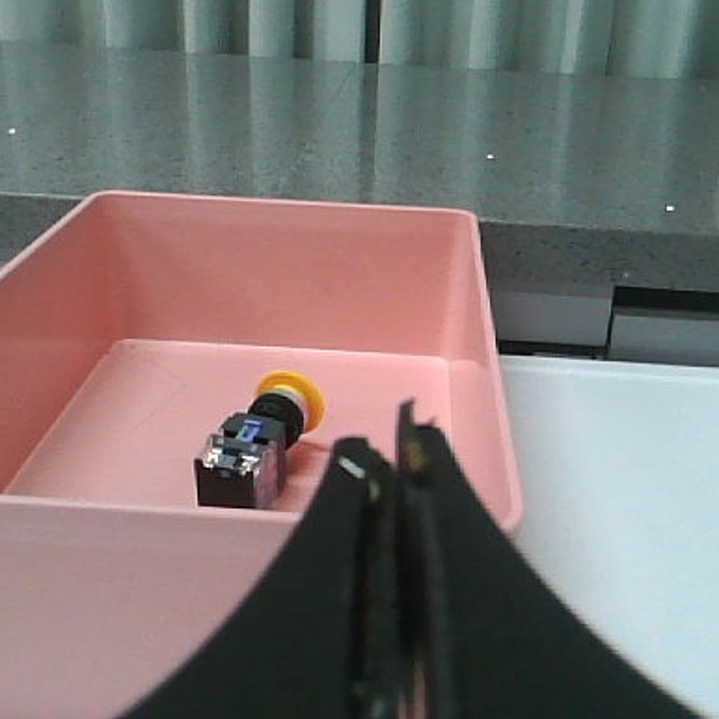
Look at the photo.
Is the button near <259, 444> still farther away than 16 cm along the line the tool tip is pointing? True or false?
True.
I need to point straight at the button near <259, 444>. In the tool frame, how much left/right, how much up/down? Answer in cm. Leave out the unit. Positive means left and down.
(5.8, 16.2)
